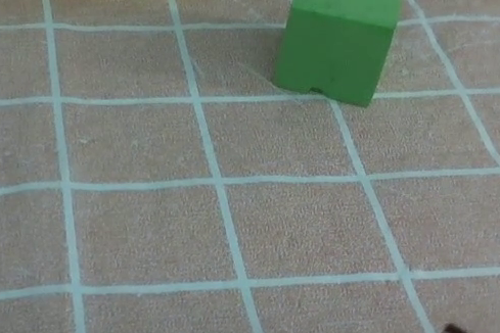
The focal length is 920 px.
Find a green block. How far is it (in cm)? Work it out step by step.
Position in the image: (343, 20)
Endpoints: (289, 19), (390, 41)
Apparent size = sqrt((390 - 289)^2 + (41 - 19)^2) = 103 px
Physical size ≈ 3.4 cm
Distance = focal length * physical size / apparent size = 920 * 3.4 / 103 = 30.4 cm
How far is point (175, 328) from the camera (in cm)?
25.3
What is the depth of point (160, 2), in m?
0.354
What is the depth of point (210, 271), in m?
0.267
